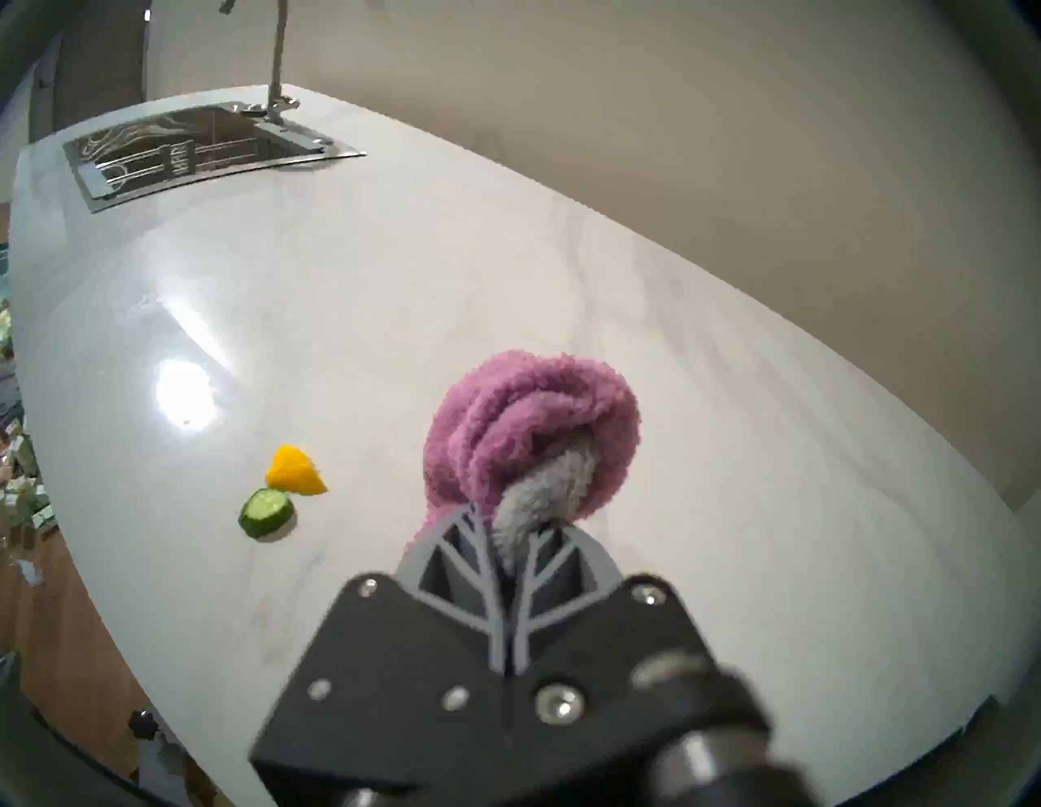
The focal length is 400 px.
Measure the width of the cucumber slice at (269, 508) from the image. 0.029 metres.
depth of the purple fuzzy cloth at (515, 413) 0.098 metres.
